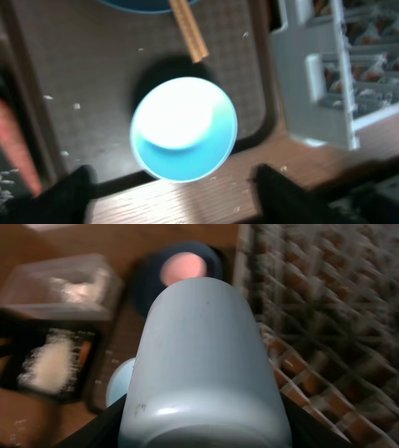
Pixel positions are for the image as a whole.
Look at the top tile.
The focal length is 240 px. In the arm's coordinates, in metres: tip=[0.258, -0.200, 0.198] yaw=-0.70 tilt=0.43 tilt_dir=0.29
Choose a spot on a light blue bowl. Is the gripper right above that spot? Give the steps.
Light blue bowl: pixel (183, 128)
Spot straight below the gripper: (129, 102)
Gap right in the image ~ 0.067 m
Gap up in the image ~ -0.035 m
Image right, in the arm's axes = (cos(yaw), sin(yaw)) = (cos(-0.70), sin(-0.70)) = (0.765, -0.644)
Image up, in the arm's axes = (-sin(yaw), cos(yaw)) = (0.644, 0.765)
Move = gap right * image right + gap up * image up = 0.067 * (0.765, -0.644) + (-0.035) * (0.644, 0.765) = (0.029, -0.070) m
New position = tip + move = (0.258, -0.200) + (0.029, -0.070) = (0.287, -0.270) m
Length of the move = sqrt(0.029**2 + (-0.070)**2) = 0.076 m
Lined up (within 0.02 m)? 0.076 >= 0.02, so no
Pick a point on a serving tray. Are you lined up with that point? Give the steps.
Serving tray: pixel (81, 69)
Spot straight below the gripper: (129, 102)
Gap right in the image ~ -0.055 m
Gap up in the image ~ 0.040 m
Image right, in the arm's axes = (cos(yaw), sin(yaw)) = (cos(-0.70), sin(-0.70)) = (0.765, -0.644)
Image up, in the arm's axes = (-sin(yaw), cos(yaw)) = (0.644, 0.765)
Move = gap right * image right + gap up * image up = -0.055 * (0.765, -0.644) + 0.040 * (0.644, 0.765) = (-0.016, 0.066) m
New position = tip + move = (0.258, -0.200) + (-0.016, 0.066) = (0.242, -0.134) m
Length of the move = sqrt((-0.016)**2 + 0.066**2) = 0.068 m
Lined up (within 0.02 m)? 0.068 >= 0.02, so no
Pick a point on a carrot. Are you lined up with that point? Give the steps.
Carrot: pixel (8, 142)
Spot straight below the gripper: (129, 102)
Gap right in the image ~ -0.127 m
Gap up in the image ~ -0.037 m
Image right, in the arm's axes = (cos(yaw), sin(yaw)) = (cos(-0.70), sin(-0.70)) = (0.765, -0.644)
Image up, in the arm's axes = (-sin(yaw), cos(yaw)) = (0.644, 0.765)
Move = gap right * image right + gap up * image up = -0.127 * (0.765, -0.644) + (-0.037) * (0.644, 0.765) = (-0.121, 0.053) m
New position = tip + move = (0.258, -0.200) + (-0.121, 0.053) = (0.137, -0.147) m
Length of the move = sqrt((-0.121)**2 + 0.053**2) = 0.132 m
Lined up (within 0.02 m)? 0.132 >= 0.02, so no
